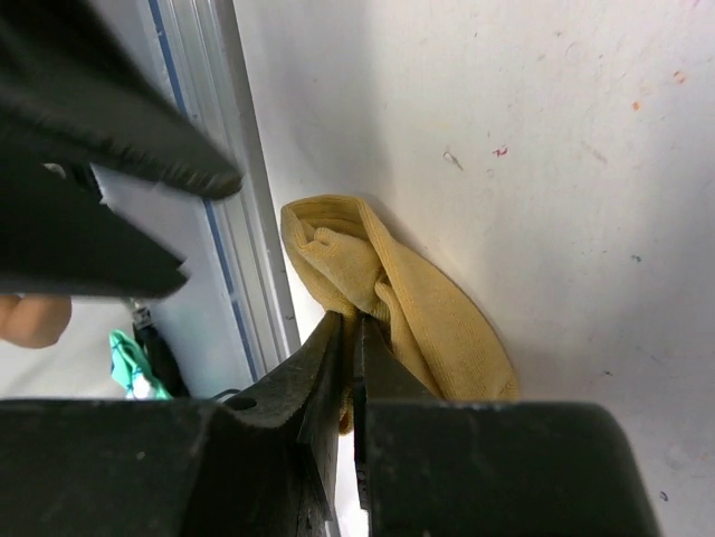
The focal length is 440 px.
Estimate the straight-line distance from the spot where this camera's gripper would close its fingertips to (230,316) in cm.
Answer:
19.0

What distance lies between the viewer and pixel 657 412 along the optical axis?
9.3 cm

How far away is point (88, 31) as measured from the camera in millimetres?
91

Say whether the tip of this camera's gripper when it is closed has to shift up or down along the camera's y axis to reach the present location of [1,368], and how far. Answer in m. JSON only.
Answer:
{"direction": "down", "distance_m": 0.232}

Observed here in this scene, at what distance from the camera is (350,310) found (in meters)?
0.137

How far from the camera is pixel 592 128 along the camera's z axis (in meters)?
0.083

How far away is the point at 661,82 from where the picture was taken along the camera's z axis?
71mm

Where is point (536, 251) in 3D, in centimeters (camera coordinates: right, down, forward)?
(4.0, -0.3, 10.2)

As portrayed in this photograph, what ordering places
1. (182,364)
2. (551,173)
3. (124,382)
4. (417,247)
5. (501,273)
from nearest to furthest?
1. (551,173)
2. (501,273)
3. (417,247)
4. (182,364)
5. (124,382)

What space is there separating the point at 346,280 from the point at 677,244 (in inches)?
3.19

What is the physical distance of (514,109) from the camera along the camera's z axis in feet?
0.307

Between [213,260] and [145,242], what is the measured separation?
0.630 feet

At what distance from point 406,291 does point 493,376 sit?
0.032 metres

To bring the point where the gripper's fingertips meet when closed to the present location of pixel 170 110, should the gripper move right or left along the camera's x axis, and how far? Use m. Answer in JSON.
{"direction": "left", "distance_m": 0.036}

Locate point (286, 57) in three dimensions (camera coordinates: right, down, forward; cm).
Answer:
(-2.8, -7.3, 15.4)

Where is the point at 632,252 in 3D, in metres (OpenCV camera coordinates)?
(0.052, -0.003, 0.085)

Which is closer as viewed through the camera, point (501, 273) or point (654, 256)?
point (654, 256)

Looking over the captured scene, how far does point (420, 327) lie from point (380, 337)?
0.011m

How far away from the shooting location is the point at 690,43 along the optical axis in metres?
0.067

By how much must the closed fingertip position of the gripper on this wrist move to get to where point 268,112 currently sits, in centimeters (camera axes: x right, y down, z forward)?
(-3.4, -8.1, 2.9)

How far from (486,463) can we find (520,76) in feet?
0.272

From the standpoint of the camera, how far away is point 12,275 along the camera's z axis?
0.086 m

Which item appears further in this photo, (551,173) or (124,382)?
(124,382)

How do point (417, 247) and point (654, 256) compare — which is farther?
point (417, 247)

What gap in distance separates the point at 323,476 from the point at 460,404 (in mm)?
47

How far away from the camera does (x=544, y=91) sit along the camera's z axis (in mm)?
87

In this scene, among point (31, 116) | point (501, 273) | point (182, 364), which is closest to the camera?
point (31, 116)
